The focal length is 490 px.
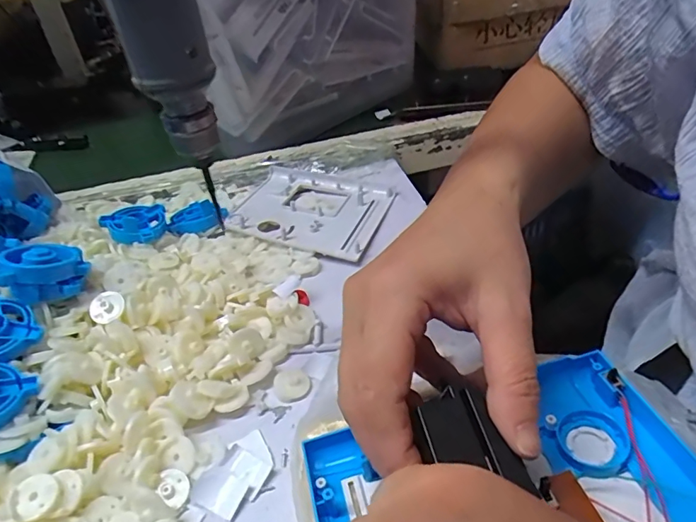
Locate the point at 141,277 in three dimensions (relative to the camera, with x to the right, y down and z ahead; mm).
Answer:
(-154, 12, 366)

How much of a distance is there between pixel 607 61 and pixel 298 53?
363 millimetres

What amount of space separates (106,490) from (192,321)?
0.386 ft

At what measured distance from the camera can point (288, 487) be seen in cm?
26.9

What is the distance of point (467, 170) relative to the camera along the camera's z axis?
26.1 centimetres

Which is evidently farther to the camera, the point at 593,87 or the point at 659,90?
the point at 593,87

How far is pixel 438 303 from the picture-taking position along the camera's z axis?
198 millimetres

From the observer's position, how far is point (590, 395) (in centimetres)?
25.1

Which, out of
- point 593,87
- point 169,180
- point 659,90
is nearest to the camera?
point 659,90

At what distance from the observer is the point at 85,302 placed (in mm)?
347

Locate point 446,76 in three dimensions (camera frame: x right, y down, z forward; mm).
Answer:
(136, -254, 675)

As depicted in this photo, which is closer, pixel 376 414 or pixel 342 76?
pixel 376 414

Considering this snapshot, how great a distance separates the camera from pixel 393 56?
0.671 meters

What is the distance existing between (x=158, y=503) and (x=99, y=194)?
0.382m

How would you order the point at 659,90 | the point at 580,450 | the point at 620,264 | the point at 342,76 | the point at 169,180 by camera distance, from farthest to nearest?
the point at 620,264
the point at 342,76
the point at 169,180
the point at 659,90
the point at 580,450

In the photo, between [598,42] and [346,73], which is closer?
[598,42]

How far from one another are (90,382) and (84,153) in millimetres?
529

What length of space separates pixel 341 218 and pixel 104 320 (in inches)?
8.78

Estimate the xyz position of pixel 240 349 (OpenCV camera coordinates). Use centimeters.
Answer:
(-7.3, 6.0, 33.3)

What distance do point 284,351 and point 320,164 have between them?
26.9 centimetres

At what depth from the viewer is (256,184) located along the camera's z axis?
54.1cm

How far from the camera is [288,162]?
1.810 feet

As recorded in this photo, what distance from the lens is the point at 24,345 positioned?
12.17 inches
